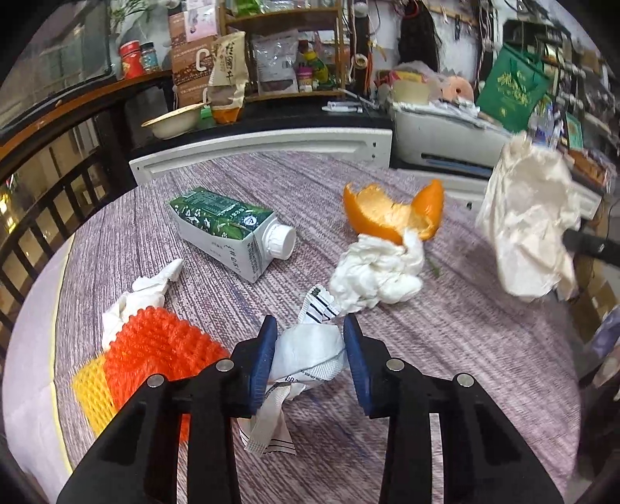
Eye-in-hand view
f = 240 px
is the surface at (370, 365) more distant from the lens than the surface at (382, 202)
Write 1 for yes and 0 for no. 0
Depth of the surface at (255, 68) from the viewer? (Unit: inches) 22.6 in
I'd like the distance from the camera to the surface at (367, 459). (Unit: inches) 3.9 in
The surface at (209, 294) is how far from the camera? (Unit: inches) 7.5 in
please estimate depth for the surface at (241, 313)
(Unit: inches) 7.0 in
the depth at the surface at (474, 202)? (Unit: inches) 23.9 in
